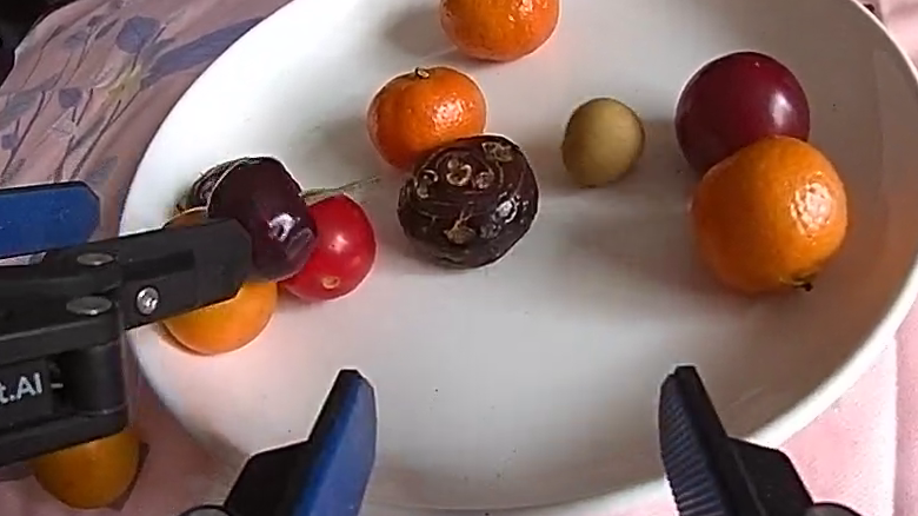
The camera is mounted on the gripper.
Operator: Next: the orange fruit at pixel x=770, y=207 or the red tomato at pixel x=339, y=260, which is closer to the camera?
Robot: Between the orange fruit at pixel x=770, y=207 and the red tomato at pixel x=339, y=260, the lens is nearest to the orange fruit.
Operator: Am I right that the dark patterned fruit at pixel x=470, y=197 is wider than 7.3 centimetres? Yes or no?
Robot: no
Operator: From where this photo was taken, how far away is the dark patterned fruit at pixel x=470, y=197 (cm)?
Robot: Seen from the camera, the dark patterned fruit at pixel x=470, y=197 lies at a depth of 19.9 centimetres.
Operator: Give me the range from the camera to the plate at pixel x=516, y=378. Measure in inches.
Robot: Looking through the camera, the plate at pixel x=516, y=378 is about 7.2 inches away.
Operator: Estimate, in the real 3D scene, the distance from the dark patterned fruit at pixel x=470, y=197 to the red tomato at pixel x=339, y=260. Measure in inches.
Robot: The segment joining the dark patterned fruit at pixel x=470, y=197 and the red tomato at pixel x=339, y=260 has a length of 1.6 inches.
